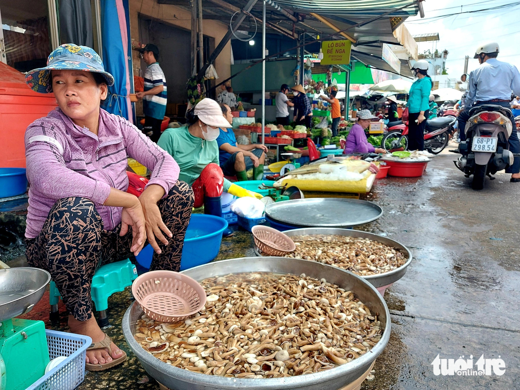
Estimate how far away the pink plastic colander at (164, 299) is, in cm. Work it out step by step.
Edges: (133, 294), (206, 294)
True span ~ 31.5 cm
Apparent span = 206 - 133 = 73 px
Focal length ~ 350 px
Depth = focal length * true span / apparent span = 350 * 31.5 / 73 = 151.0 cm
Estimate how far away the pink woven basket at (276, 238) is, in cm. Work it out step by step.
Edges: (252, 227), (292, 251)
True span ~ 29.8 cm
Apparent span = sqrt((292 - 252)**2 + (251 - 227)**2) = 47 px
Depth = focal length * true span / apparent span = 350 * 29.8 / 47 = 221.9 cm
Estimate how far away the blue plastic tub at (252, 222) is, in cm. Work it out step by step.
Edges: (237, 221), (265, 222)
True span ~ 25.5 cm
Apparent span = sqrt((265 - 237)**2 + (222 - 221)**2) = 28 px
Depth = focal length * true span / apparent span = 350 * 25.5 / 28 = 318.8 cm
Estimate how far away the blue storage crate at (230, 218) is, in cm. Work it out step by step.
Edges: (221, 217), (237, 217)
True span ~ 14.6 cm
Apparent span = 237 - 221 = 16 px
Depth = focal length * true span / apparent span = 350 * 14.6 / 16 = 319.4 cm
